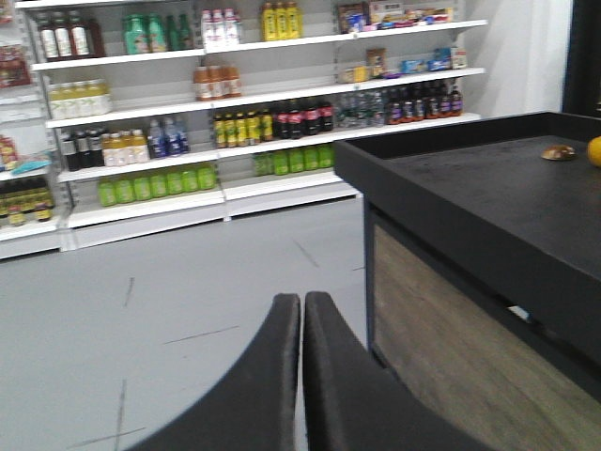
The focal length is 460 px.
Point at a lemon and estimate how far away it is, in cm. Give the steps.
Position in the image: (593, 150)
Edges: (593, 138), (593, 164)
Apparent size = 164 − 138 = 26 px
Actual size ≈ 6.2 cm
Distance from the camera = focal length × actual size ÷ apparent size = 460 × 6.2 ÷ 26 = 109.7 cm
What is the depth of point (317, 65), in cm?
310.2
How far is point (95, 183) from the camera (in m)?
2.942
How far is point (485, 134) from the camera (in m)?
1.408
